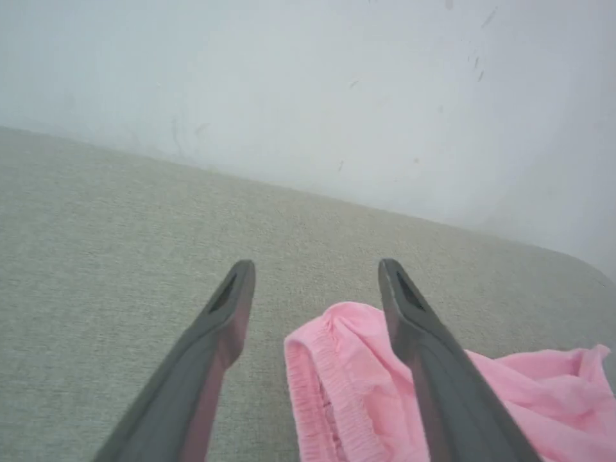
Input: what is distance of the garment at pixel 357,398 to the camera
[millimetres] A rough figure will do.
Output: 173
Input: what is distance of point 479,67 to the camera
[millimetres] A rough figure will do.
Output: 440
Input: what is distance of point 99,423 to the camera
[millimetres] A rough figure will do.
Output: 163
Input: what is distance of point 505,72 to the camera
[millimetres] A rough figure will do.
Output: 446
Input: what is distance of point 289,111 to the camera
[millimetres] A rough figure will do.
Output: 478
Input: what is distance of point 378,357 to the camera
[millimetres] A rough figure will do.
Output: 191
